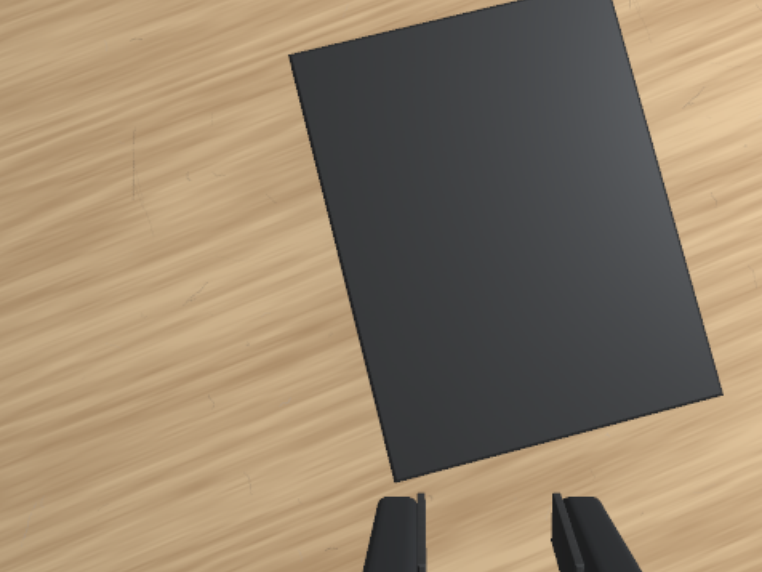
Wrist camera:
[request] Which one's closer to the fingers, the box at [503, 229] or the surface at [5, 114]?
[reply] The box sits closer.
